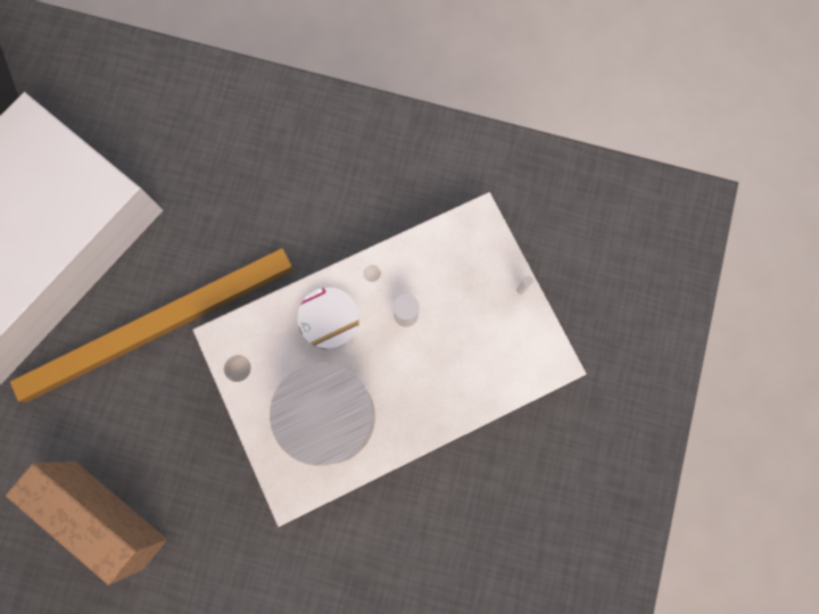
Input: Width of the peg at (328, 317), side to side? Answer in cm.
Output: 3.0
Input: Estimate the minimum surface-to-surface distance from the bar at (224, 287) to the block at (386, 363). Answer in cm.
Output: 1.3
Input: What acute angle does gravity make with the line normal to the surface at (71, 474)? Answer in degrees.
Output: 90
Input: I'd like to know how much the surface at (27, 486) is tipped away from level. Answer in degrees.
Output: 0
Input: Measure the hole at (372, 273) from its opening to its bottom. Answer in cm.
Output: 0.3
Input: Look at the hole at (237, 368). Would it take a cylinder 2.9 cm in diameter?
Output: no
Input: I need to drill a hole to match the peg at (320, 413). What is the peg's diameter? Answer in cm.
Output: 4.4
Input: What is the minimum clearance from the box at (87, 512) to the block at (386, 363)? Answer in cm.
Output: 5.7
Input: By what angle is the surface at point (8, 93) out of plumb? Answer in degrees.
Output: 0
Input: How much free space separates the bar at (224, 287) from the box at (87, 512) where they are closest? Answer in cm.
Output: 3.9
